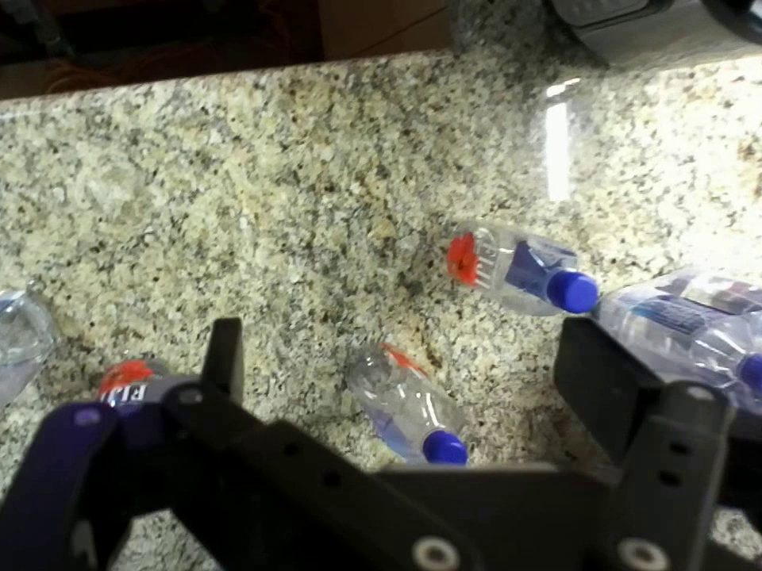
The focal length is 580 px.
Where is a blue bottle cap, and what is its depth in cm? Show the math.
Position in the image: (572, 290)
Endpoints: (566, 310), (579, 272)
Apparent span = sqrt((579 - 566)^2 + (310 - 272)^2) = 40 px
Real span: about 2.9 cm
Depth = focal length * real span / apparent span = 580 * 2.9 / 40 = 42.0 cm
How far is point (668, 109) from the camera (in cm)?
59.6
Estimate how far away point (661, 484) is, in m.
0.084
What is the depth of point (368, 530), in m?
0.073
